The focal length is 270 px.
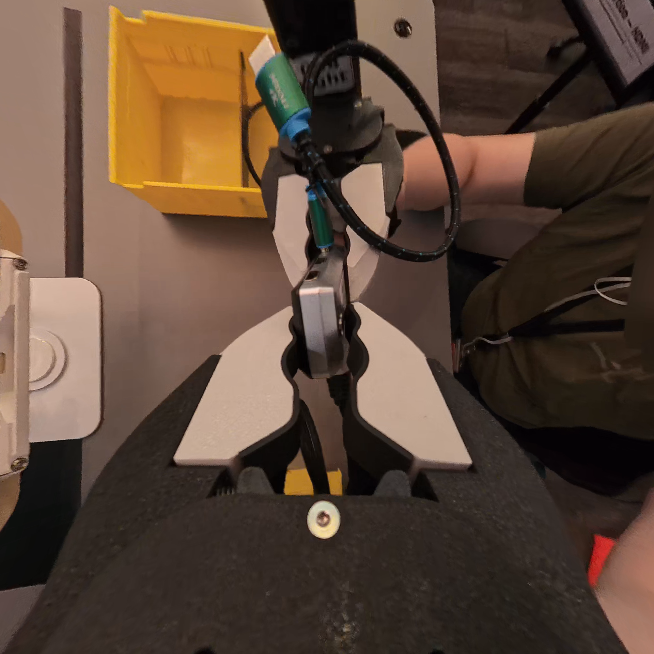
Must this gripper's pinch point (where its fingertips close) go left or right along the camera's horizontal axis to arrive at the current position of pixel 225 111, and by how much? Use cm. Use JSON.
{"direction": "left", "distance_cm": 16.1}

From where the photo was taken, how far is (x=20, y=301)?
262mm

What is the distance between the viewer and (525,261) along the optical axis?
0.48m

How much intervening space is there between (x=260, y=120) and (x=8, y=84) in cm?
35.3

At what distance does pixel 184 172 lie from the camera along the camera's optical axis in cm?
42.6

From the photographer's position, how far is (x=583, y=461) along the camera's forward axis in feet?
2.04

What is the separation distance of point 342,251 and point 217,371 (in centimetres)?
9.9

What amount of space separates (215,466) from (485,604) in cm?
5.4

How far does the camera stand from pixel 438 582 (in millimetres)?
42

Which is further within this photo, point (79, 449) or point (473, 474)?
point (79, 449)

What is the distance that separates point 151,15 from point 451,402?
0.53 metres

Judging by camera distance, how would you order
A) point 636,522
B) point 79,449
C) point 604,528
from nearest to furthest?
point 636,522 → point 79,449 → point 604,528

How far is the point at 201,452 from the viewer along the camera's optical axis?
64 millimetres

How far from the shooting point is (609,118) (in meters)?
0.34

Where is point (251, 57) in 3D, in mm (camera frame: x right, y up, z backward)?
(-34, 122, -124)

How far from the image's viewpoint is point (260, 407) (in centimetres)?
7.5

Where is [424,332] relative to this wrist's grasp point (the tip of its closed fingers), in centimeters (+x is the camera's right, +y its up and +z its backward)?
(17.0, -1.8, -33.3)

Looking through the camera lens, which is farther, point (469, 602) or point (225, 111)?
point (225, 111)

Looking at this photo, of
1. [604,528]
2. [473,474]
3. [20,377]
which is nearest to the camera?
[473,474]

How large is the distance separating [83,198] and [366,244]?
1.557 feet

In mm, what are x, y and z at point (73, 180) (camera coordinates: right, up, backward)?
(-371, 214, -402)

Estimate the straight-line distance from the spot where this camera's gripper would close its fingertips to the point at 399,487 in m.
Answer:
0.10

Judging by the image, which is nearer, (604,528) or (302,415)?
(302,415)

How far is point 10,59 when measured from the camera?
0.40m

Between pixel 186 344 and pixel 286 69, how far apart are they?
1.253 ft

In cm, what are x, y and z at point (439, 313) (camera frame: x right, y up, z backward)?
(19.8, 2.4, -48.3)

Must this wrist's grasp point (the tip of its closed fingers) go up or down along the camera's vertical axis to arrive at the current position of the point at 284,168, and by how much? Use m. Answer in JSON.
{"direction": "up", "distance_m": 0.101}
